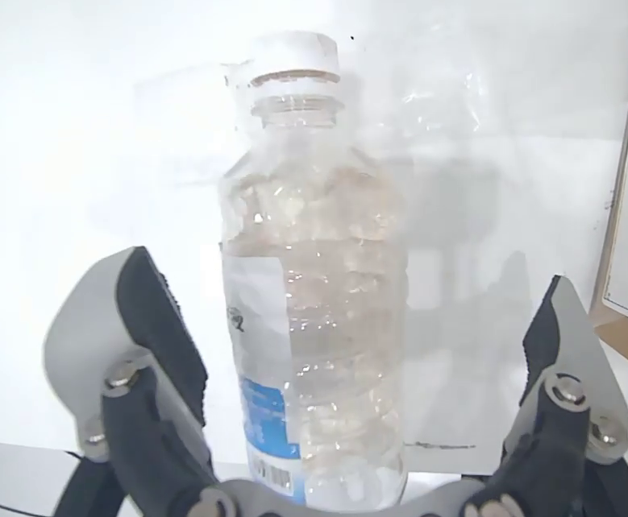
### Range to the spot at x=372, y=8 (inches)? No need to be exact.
6 in

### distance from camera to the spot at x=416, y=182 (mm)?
165 mm

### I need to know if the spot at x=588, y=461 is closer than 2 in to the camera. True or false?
false

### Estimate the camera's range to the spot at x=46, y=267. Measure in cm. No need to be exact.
20 cm

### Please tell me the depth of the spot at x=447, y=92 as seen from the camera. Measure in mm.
154 mm

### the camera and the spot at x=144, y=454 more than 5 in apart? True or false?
false

